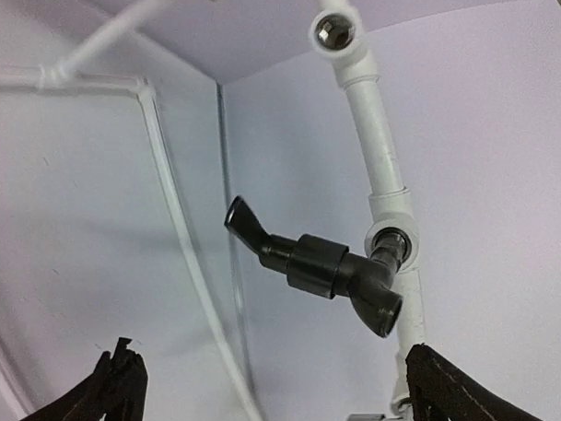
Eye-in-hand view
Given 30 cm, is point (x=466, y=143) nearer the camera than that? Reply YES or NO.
NO
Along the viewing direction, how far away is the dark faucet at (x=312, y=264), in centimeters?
15.9 cm
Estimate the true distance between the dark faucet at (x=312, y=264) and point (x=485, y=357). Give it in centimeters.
55.8 cm
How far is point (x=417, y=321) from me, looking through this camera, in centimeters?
23.8 cm
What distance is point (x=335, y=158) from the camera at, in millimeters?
660 mm
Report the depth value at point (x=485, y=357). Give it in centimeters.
47.8 cm
